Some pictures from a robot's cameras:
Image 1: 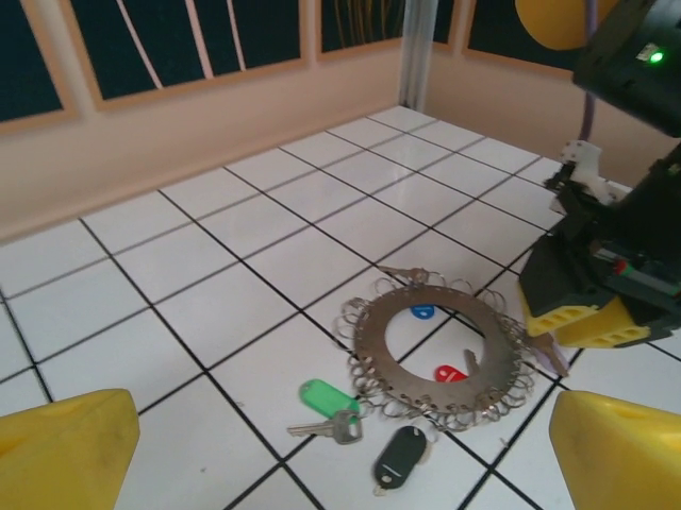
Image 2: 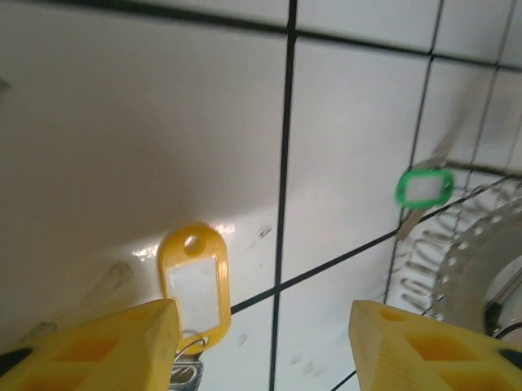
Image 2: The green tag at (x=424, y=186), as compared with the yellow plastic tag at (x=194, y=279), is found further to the right in the image.
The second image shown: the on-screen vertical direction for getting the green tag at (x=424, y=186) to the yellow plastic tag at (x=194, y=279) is down
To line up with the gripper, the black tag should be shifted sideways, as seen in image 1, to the left.
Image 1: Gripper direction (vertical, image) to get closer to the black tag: down.
